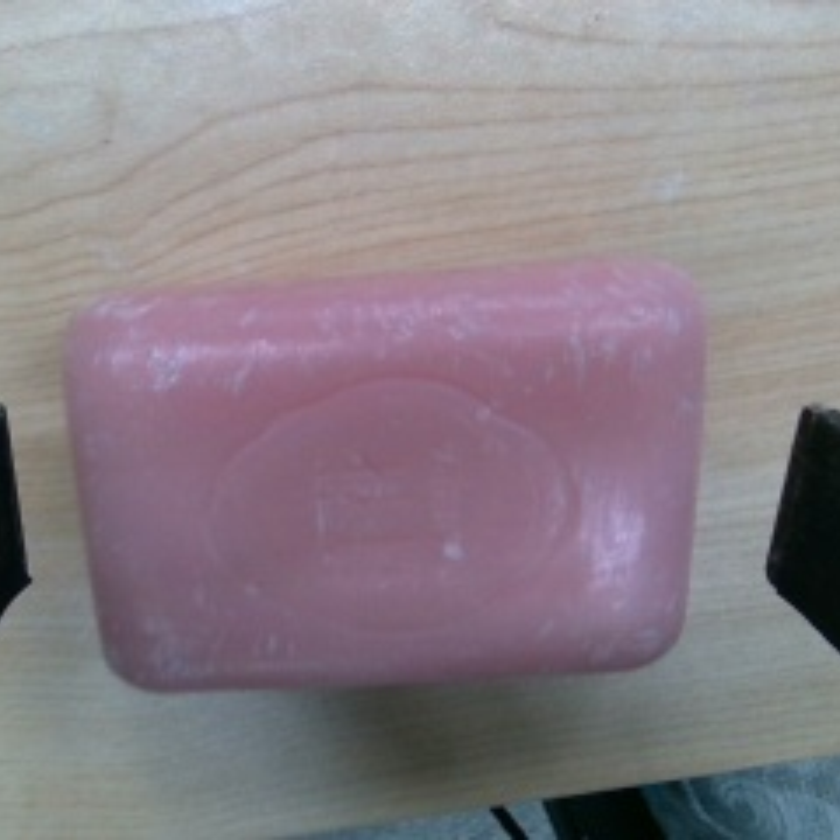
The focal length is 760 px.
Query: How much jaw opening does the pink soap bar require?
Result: 5.0 cm.
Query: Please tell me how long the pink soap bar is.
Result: 7.4 cm.
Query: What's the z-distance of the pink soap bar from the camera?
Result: 8.8 cm.
